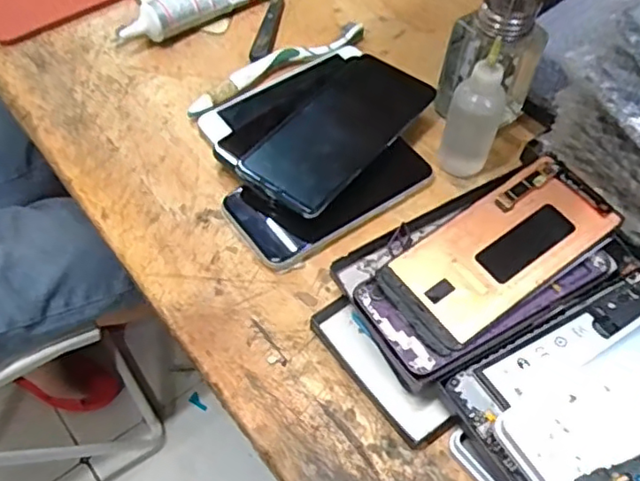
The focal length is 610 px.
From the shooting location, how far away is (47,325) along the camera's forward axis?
0.650 m

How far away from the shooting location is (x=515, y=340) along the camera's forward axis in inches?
14.15

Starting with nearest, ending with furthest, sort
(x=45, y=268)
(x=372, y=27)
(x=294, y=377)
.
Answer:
1. (x=294, y=377)
2. (x=372, y=27)
3. (x=45, y=268)

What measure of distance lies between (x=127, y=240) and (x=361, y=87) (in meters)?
0.209

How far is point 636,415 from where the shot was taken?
32.4 cm

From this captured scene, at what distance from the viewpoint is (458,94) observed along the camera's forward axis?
0.429 metres

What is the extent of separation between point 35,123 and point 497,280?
1.194 ft

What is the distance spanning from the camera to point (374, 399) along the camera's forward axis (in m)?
0.367

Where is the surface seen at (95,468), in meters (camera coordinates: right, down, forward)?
(-0.376, 0.380, 0.970)

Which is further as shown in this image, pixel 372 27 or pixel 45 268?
pixel 45 268

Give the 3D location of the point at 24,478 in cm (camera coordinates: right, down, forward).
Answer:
(-48.5, 39.1, 95.1)

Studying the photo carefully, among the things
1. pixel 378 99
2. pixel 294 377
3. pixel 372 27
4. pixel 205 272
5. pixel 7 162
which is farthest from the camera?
pixel 7 162

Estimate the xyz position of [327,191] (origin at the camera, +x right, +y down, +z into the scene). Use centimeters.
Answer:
(0.5, -3.2, 42.4)

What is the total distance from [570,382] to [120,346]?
912 mm

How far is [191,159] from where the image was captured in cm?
46.7

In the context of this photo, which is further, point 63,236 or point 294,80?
point 63,236

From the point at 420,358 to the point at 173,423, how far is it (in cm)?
79.1

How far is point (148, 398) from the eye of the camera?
3.470 feet

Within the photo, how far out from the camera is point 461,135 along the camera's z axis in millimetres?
440

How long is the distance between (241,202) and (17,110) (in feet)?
0.644

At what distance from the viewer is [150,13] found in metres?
0.511

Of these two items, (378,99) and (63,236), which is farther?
(63,236)

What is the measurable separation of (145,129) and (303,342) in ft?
0.712
